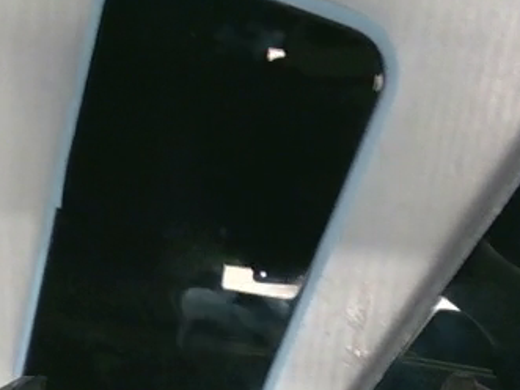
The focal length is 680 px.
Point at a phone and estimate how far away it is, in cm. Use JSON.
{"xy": [234, 88], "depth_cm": 16.6}
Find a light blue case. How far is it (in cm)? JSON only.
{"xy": [346, 18], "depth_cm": 16.2}
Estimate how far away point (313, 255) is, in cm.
18.2
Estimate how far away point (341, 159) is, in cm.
16.9
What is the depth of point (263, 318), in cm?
19.1
